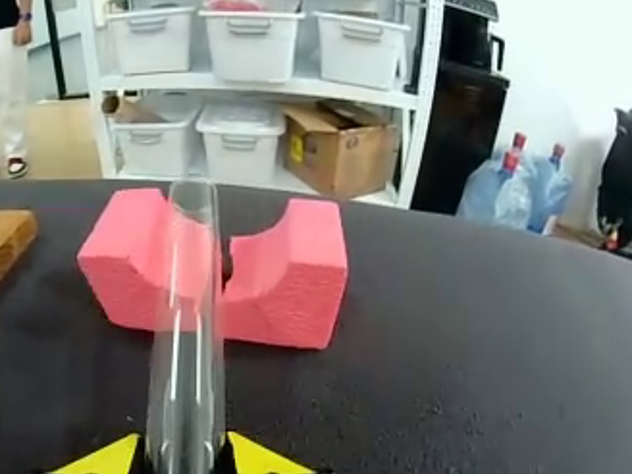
larger camera distance the pink foam block located at x=288, y=278 or the surface at x=68, y=166: surface at x=68, y=166
camera depth of the surface at x=182, y=130 (feet): 4.5
the surface at x=31, y=89 depth beyond the surface at x=261, y=172 (feet): 4.6
distance camera to the surface at x=307, y=359 (feet): 0.5
depth reading for the surface at x=451, y=151 (feet): 5.1
viewer distance to the surface at x=174, y=105 (feet): 4.9
